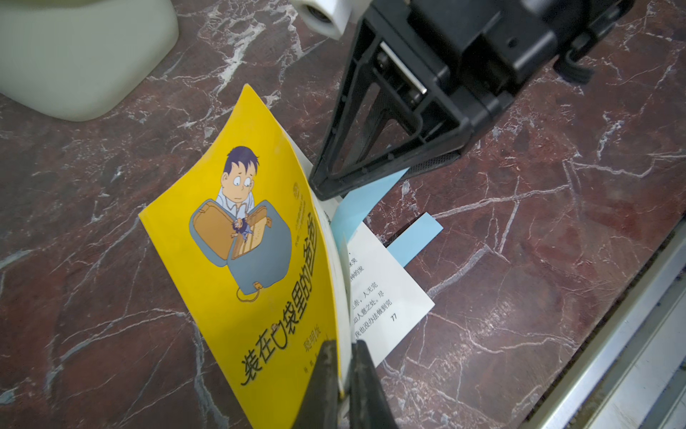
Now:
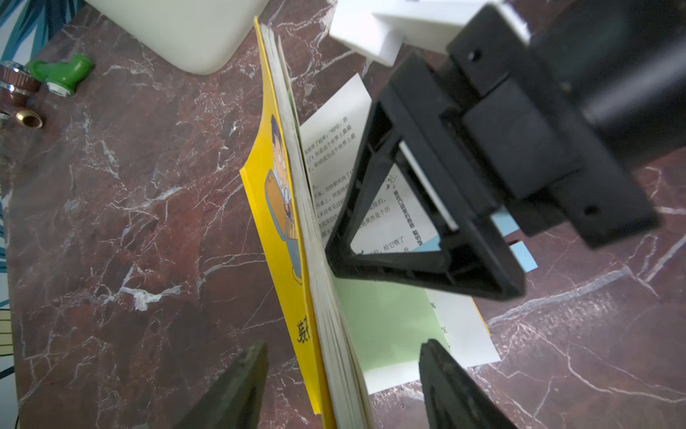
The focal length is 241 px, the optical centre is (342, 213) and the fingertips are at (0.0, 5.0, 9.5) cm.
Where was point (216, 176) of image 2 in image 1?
[90, 228]
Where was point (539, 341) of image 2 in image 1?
[445, 324]
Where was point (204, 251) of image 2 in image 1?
[64, 326]
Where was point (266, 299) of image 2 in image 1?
[159, 366]
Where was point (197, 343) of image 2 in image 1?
out of view
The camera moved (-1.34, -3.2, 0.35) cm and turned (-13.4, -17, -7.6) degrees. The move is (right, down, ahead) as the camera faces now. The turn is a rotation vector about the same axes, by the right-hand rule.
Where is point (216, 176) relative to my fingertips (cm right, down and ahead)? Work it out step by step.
Same point in image 1: (90, 228)
Lens distortion: small, but non-square pixels can throw off triangulation
Depth by eye ≈ 26.3 cm
Right of the camera ≈ -13.7 cm
Down from the camera ≈ -3.8 cm
From the fingertips = (right, down, depth) - fingertips = (-13.7, -3.8, 26.3) - (0.0, 5.0, 9.5) = (-13.7, -8.8, 16.8) cm
If I closed now, would that point be between the fingertips? no
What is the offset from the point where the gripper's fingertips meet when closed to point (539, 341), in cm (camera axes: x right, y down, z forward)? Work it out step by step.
Same point in image 1: (445, 324)
Lens distortion: small
Without the rotation = (445, 324) rotated by (13.4, 17, 7.6) degrees = (515, 293)
Shift in y = 293 - 341 = -48 px
Pixels from centre = 293 - 213 = 80 px
Depth = (focal length × move down - pixels from centre × move ahead) / shift = (241 × (-3.2) - 80 × 0.35) / (-48) = (-771.2 - 28) / (-48) = -799.2 / (-48) = 16.7 cm
Right of the camera ≈ 13.8 cm
Down from the camera ≈ 8.3 cm
From the fingertips = (right, down, depth) - fingertips = (13.8, 8.3, 16.7) - (0.0, 5.0, 9.5) = (13.8, 3.3, 7.2) cm
If I closed now, would that point be between the fingertips? no
